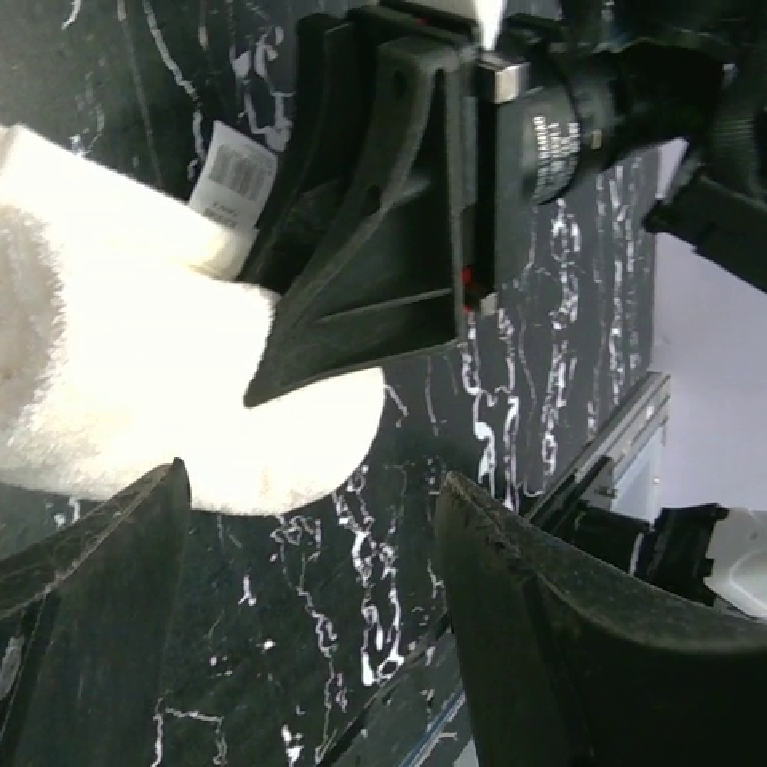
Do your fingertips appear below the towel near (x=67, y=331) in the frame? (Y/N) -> Y.
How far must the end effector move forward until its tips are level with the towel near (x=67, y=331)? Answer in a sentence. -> To be level with the towel near (x=67, y=331), the gripper must still advance 0.044 m.
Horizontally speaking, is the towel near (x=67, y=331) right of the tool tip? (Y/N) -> N
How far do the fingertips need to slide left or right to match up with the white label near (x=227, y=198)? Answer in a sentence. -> For the fingers to line up with the white label near (x=227, y=198), the hand should shift 0.033 m to the left.
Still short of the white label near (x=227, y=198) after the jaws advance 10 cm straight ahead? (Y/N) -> Y
